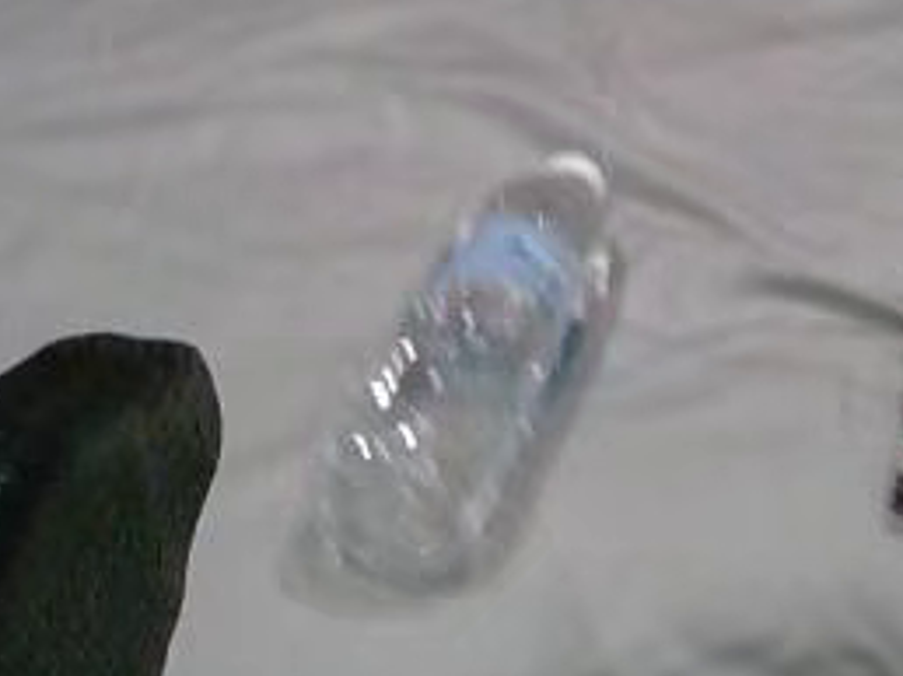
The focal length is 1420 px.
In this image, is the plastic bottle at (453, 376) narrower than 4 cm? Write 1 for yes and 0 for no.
0
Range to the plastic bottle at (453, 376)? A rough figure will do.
Somewhere near 49 cm.
